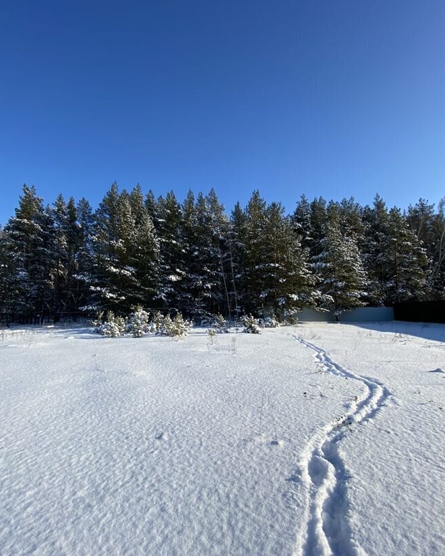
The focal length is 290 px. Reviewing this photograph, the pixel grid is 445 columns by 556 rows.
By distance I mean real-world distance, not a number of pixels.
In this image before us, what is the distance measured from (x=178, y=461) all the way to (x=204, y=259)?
21.4 m

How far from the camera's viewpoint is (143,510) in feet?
5.29

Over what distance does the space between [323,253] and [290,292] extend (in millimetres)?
6075

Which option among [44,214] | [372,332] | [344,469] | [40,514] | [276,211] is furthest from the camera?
[44,214]

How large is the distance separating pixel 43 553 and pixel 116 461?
798 millimetres

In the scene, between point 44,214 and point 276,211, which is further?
point 44,214

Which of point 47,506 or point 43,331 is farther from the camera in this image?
point 43,331

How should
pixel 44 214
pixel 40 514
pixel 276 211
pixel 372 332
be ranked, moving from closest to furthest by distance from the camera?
pixel 40 514 → pixel 372 332 → pixel 276 211 → pixel 44 214

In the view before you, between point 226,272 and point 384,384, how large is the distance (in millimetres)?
20060

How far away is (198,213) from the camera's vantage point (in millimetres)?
23746

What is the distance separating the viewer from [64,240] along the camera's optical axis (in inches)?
1073

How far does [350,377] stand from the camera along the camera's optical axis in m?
4.50

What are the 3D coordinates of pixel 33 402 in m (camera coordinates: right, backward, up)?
(-2.23, -3.38, -1.47)

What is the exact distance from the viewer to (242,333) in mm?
11730

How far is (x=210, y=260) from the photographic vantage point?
23563 millimetres

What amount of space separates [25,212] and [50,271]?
5.40m

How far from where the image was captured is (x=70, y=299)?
27053 mm

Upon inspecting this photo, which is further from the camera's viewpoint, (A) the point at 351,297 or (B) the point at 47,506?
(A) the point at 351,297

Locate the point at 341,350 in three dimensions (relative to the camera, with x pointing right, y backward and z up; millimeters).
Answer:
(2983, -7331, -1817)

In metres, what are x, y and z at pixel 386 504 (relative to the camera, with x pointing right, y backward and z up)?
(0.93, -1.68, -1.29)

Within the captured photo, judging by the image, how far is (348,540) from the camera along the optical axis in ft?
4.70

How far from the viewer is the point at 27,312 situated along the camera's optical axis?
894 inches

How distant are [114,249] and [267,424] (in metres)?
19.7
